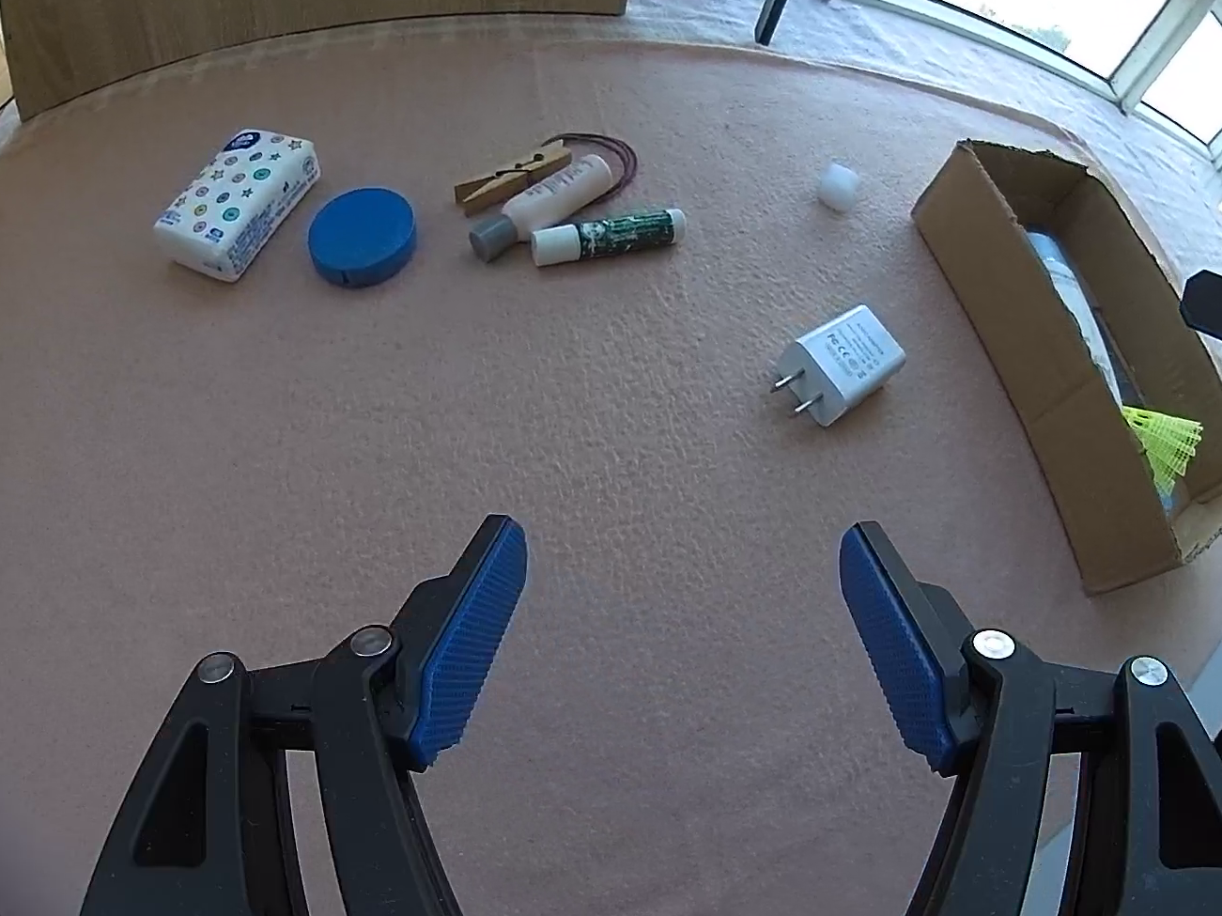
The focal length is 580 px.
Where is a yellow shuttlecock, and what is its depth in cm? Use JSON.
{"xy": [1165, 444], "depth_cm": 22.6}
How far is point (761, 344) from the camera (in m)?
0.252
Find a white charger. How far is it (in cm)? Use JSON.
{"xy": [840, 364], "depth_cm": 22.8}
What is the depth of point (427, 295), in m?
0.222
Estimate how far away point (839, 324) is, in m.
0.239
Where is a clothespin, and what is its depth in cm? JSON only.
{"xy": [511, 177], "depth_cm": 24.9}
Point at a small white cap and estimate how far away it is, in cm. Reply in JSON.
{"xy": [840, 185], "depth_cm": 30.9}
